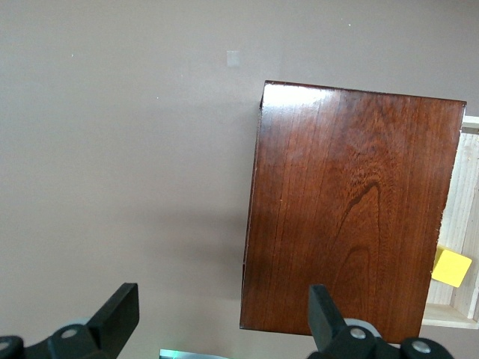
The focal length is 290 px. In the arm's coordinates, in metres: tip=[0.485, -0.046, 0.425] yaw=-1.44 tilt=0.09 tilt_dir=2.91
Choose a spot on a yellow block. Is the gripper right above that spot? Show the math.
Yellow block: pixel (451, 265)
Where the gripper would land: (243, 177)
Gap right in the picture: about 0.316 m
Gap up in the picture: about -0.111 m
Picture right, in the arm's axes = (cos(yaw), sin(yaw)) = (cos(-1.44), sin(-1.44)) = (0.130, -0.991)
Picture up, in the arm's axes = (-sin(yaw), cos(yaw)) = (0.991, 0.130)
Move = gap right * picture right + gap up * picture up = 0.316 * (0.130, -0.991) + (-0.111) * (0.991, 0.130) = (-0.069, -0.328) m
Goal = tip + move = (0.485, -0.046) + (-0.069, -0.328) = (0.416, -0.374) m
Length of the move = sqrt((-0.069)^2 + (-0.328)^2) = 0.335 m
Lined up (within 0.02 m)? 0.335 >= 0.02, so no
